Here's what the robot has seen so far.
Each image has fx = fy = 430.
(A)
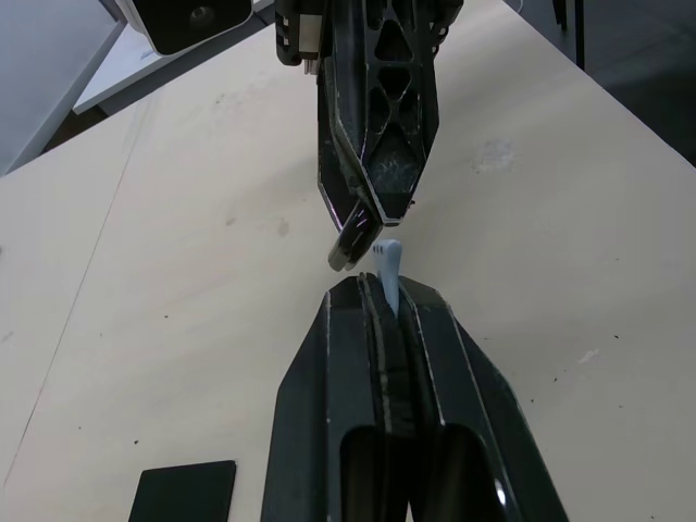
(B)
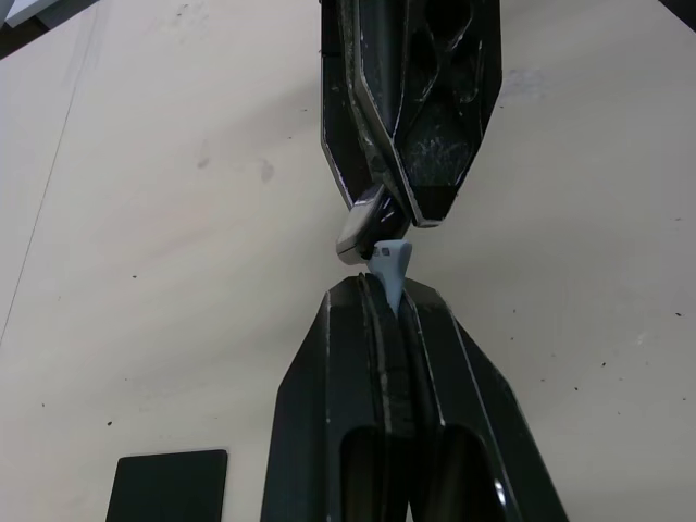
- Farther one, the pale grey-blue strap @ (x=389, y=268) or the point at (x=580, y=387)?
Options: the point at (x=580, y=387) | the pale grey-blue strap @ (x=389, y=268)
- the point at (x=580, y=387)
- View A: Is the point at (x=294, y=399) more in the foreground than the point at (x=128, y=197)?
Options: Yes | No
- Yes
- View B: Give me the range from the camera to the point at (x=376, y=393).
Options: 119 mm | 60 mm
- 60 mm
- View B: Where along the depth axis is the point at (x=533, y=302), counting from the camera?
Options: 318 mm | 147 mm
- 147 mm
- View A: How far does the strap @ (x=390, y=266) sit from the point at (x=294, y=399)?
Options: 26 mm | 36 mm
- 36 mm
